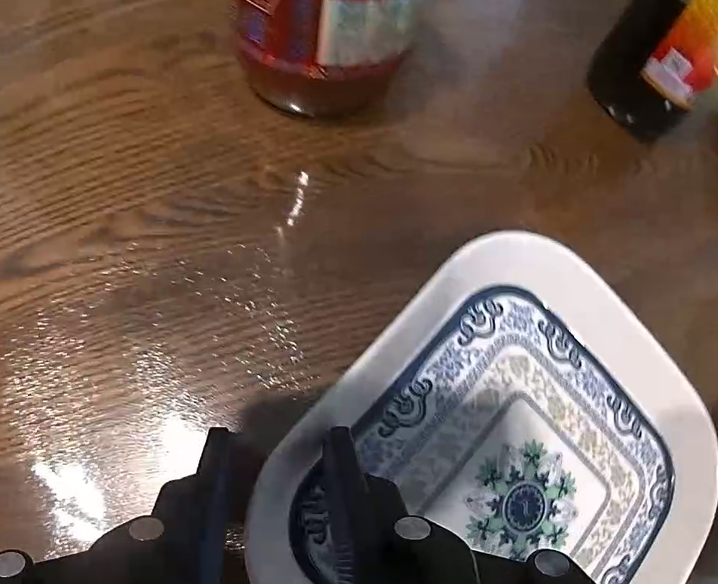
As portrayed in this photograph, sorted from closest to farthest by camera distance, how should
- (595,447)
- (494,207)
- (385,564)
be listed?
(385,564) < (595,447) < (494,207)

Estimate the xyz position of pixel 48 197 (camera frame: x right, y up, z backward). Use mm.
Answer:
(-118, 39, -149)

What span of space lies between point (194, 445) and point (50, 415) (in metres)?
0.049

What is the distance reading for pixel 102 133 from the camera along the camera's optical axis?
0.164 m

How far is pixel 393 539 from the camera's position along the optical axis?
7.3 cm

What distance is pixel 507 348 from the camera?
152 millimetres

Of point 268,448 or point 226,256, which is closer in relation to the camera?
point 268,448

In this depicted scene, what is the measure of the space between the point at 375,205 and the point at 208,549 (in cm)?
12.9

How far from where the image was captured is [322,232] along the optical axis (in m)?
0.161

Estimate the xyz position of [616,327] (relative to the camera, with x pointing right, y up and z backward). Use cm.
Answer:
(9.7, -1.2, -15.5)

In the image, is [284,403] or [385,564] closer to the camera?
[385,564]

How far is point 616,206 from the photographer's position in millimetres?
196

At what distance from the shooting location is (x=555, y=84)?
22.4 centimetres

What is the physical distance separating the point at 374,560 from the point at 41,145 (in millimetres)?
196

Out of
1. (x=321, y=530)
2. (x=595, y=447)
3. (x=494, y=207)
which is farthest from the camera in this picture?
(x=494, y=207)

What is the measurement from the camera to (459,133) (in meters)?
0.193

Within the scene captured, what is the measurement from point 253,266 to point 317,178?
0.044 meters

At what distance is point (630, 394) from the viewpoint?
0.506 feet

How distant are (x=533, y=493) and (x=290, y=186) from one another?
13.6 centimetres

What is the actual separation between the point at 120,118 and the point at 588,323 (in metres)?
0.202

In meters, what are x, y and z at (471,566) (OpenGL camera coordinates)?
(0.020, -0.044, -0.066)

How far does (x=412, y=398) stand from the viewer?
0.458 ft

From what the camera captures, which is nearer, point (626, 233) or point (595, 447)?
point (595, 447)
